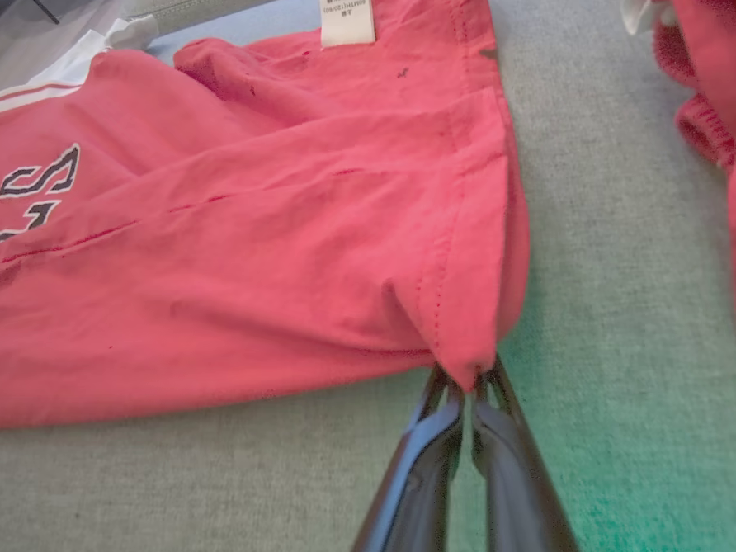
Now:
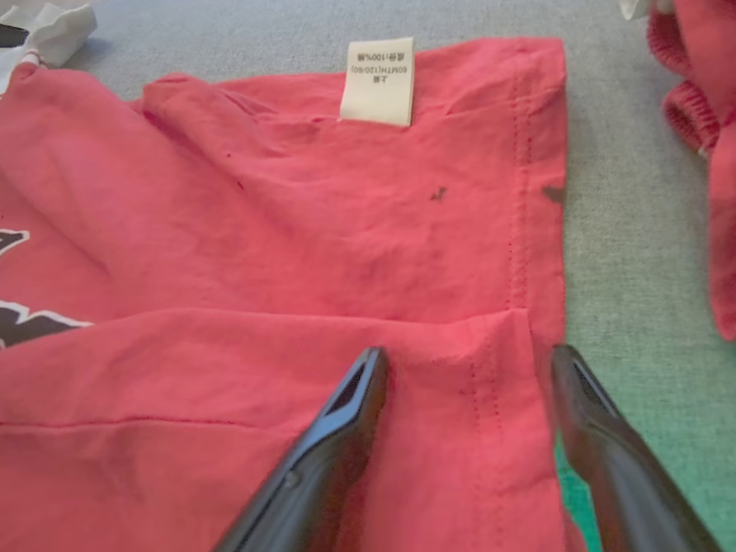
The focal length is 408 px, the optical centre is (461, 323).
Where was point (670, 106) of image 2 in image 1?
[683, 121]
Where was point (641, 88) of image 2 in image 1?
[652, 100]
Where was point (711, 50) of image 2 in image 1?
[721, 70]
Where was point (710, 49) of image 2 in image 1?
[720, 69]
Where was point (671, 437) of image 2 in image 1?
[704, 475]
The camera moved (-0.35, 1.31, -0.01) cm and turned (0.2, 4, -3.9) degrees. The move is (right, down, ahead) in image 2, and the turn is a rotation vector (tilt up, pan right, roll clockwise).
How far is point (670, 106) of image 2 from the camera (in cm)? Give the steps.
Same point in image 1: (683, 121)
Lens distortion: small
Without the rotation = (683, 121) rotated by (-0.2, -4, 3.9) degrees = (660, 144)
Disparity in y = 144 - 106 = 38 px
Pixels from centre = 144 - 323 = -179 px
Depth = (focal length * move down - pixels from centre * move ahead) / disparity = (408 * 1.31 - (-179) * (-0.01)) / 38 = (534.48 - 1.79) / 38 = 532.69 / 38 = 14.0 cm
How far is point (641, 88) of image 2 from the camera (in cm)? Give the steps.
Same point in image 1: (652, 100)
Lens distortion: small
Without the rotation = (652, 100) rotated by (-0.2, -4, 3.9) degrees = (632, 121)
Disparity in y = 121 - 88 = 33 px
Pixels from centre = 121 - 323 = -202 px
Depth = (focal length * move down - pixels from centre * move ahead) / disparity = (408 * 1.31 - (-202) * (-0.01)) / 33 = (534.48 - 2.02) / 33 = 532.46 / 33 = 16.1 cm
